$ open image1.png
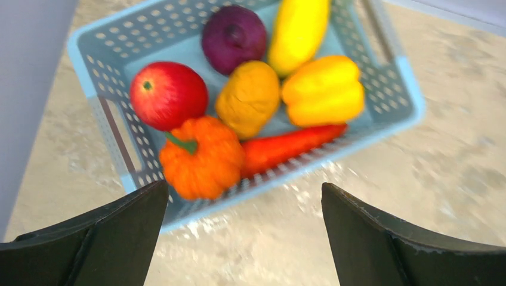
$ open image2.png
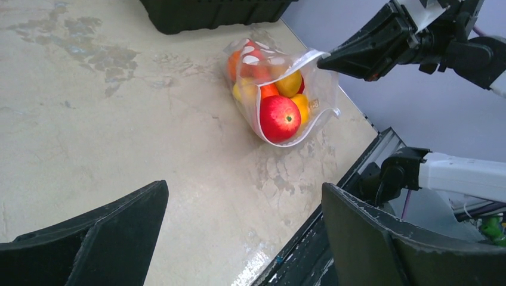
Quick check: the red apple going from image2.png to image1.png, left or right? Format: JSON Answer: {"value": "left"}
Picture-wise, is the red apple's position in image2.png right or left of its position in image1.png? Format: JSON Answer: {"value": "right"}
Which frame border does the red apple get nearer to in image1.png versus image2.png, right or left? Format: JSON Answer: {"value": "left"}
